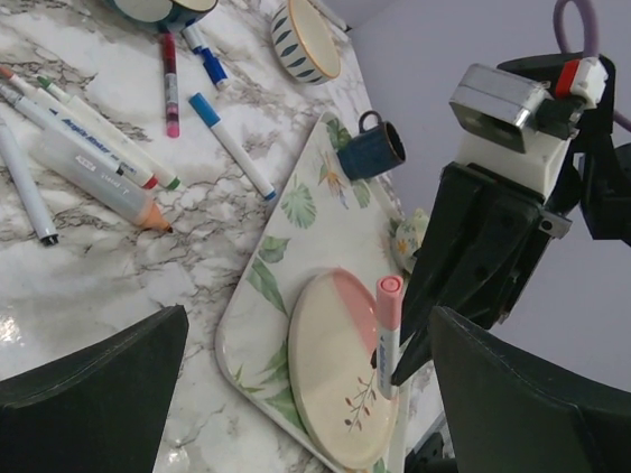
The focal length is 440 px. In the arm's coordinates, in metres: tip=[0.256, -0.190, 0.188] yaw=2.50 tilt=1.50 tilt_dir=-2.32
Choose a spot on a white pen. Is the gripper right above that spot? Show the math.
White pen: at (12, 156)
Going straight down, the gripper lands at: (49, 398)
Offset right in the image ≈ -0.066 m
Offset up in the image ≈ 0.122 m
Image right, in the arm's axes = (cos(yaw), sin(yaw)) = (cos(2.50), sin(2.50)) = (-0.801, 0.598)
Image up, in the arm's axes = (-sin(yaw), cos(yaw)) = (-0.598, -0.801)
Move = offset right * image right + offset up * image up = -0.066 * (-0.801, 0.598) + 0.122 * (-0.598, -0.801) = (-0.020, -0.137) m
Goal = tip + move = (0.256, -0.190) + (-0.020, -0.137) = (0.236, -0.327) m
Distance to move = sqrt((-0.020)^2 + (-0.137)^2) = 0.138 m
Lined up (within 0.02 m)? 0.138 >= 0.02, so no
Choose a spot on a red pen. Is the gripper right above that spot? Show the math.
Red pen: at (169, 45)
Going straight down, the gripper lands at: (49, 398)
Offset right in the image ≈ -0.003 m
Offset up in the image ≈ 0.307 m
Image right, in the arm's axes = (cos(yaw), sin(yaw)) = (cos(2.50), sin(2.50)) = (-0.801, 0.598)
Image up, in the arm's axes = (-sin(yaw), cos(yaw)) = (-0.598, -0.801)
Move = offset right * image right + offset up * image up = -0.003 * (-0.801, 0.598) + 0.307 * (-0.598, -0.801) = (-0.181, -0.248) m
Goal = tip + move = (0.256, -0.190) + (-0.181, -0.248) = (0.075, -0.438) m
Distance to move = sqrt((-0.181)^2 + (-0.248)^2) = 0.307 m
Lined up (within 0.02 m)? 0.307 >= 0.02, so no
